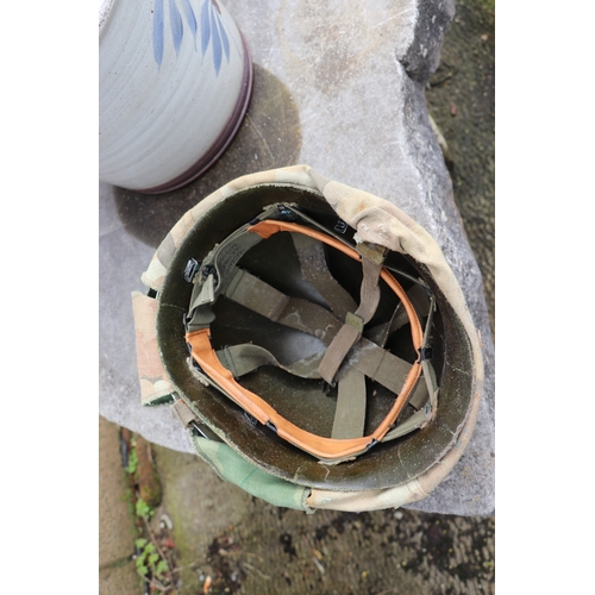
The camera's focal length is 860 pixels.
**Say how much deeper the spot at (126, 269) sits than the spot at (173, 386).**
roughly 21.2 centimetres

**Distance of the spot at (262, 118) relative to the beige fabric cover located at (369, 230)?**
roughly 27.2 centimetres

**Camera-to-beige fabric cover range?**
roughly 60.4 centimetres

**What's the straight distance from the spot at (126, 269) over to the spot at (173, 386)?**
roughly 24.7 centimetres

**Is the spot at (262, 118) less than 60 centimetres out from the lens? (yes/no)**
no

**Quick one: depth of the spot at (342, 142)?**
roughly 80.1 centimetres

